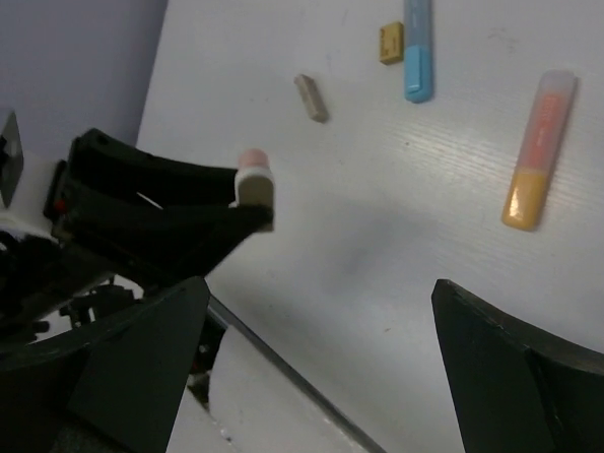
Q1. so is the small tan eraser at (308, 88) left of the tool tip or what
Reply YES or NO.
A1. YES

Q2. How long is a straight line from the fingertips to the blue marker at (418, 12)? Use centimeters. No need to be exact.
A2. 31cm

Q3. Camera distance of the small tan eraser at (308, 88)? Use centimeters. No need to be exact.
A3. 43cm

